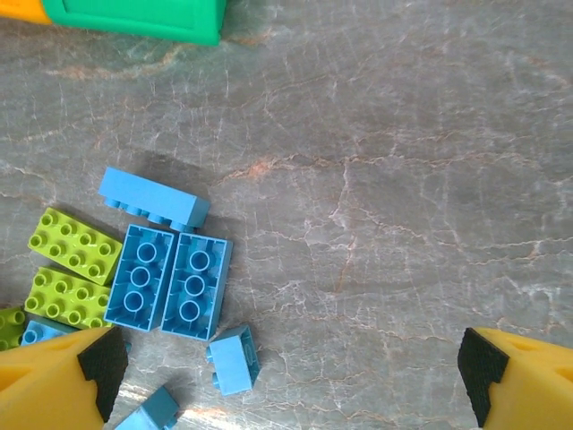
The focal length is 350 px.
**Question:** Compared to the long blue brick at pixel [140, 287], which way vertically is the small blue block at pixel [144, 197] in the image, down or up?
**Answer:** up

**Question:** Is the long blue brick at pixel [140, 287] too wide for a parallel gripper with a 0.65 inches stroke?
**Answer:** yes

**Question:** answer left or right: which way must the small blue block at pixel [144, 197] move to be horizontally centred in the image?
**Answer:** right

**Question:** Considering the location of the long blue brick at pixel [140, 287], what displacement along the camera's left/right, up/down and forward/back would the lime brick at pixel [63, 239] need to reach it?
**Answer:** 2.4 inches right, 1.2 inches down, 0.6 inches back

